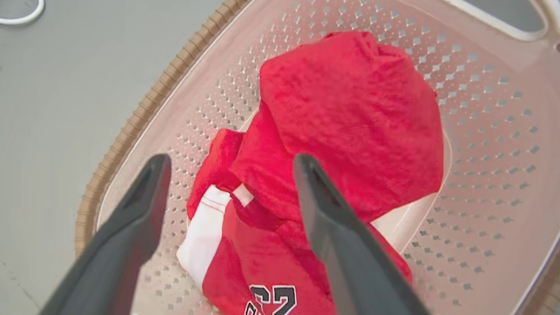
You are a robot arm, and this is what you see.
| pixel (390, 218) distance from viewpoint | 30.4 cm |
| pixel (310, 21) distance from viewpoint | 25.5 cm |
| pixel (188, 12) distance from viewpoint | 36.5 cm |
